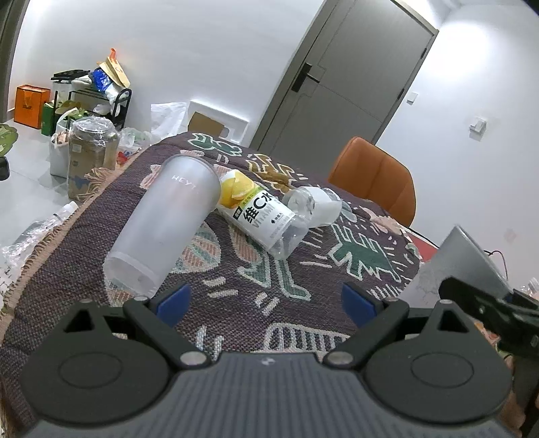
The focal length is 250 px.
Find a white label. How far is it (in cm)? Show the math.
Position in the image: (262, 216)
Edges: (244, 199), (282, 232)
Size in the image = √((282 − 244)² + (232 − 199)²) = 50 px
Physical size ≈ 6.1 cm
Depth = focal length × physical size ÷ size in the image = 250 × 6.1 ÷ 50 = 30.5 cm
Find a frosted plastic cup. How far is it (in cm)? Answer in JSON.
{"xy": [184, 192], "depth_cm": 23.6}
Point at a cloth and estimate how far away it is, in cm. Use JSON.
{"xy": [251, 302], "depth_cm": 25.4}
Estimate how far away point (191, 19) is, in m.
1.194
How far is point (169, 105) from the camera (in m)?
1.391
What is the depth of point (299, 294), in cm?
29.7
